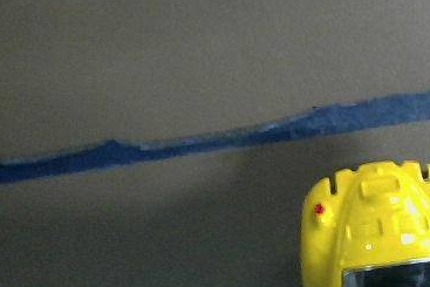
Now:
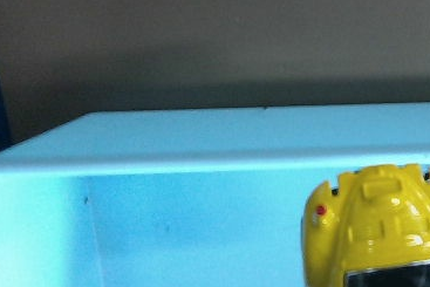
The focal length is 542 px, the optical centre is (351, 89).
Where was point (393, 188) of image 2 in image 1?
moved
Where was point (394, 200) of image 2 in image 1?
moved
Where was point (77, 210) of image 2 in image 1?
out of view
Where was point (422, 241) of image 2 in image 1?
moved
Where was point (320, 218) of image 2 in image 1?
moved
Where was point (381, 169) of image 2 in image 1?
moved
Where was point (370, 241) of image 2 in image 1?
moved
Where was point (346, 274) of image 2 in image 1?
moved
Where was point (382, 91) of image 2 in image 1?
out of view
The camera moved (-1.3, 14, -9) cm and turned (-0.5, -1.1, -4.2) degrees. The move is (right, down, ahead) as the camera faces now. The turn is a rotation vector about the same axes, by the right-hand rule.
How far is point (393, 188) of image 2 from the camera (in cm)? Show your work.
In image 1: it moved, so can't triangulate
Depth ≈ 13.7 cm
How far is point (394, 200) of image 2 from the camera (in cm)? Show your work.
In image 1: it moved, so can't triangulate
Depth ≈ 13.4 cm
